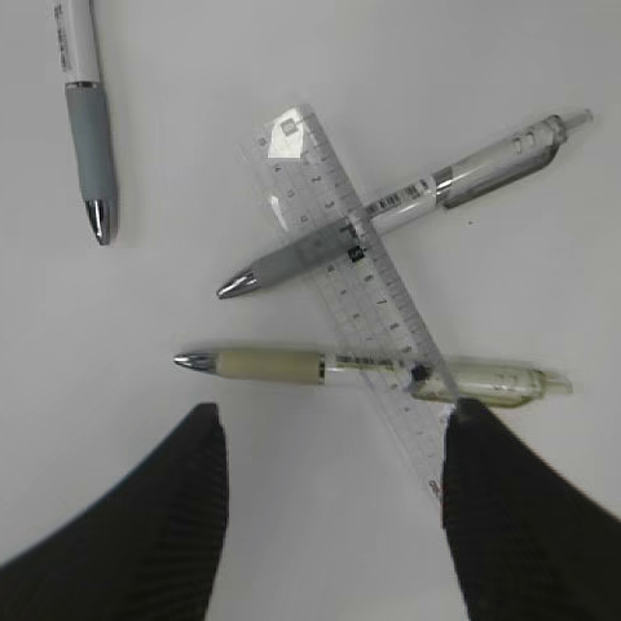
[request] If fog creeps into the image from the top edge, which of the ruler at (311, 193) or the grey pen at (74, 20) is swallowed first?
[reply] The grey pen.
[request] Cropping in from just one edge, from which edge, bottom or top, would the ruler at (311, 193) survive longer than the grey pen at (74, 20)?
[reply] Top.
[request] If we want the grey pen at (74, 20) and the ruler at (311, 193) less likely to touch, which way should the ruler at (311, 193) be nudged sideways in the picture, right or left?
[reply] Right.
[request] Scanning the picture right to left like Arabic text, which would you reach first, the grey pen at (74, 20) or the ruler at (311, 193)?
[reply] The ruler.
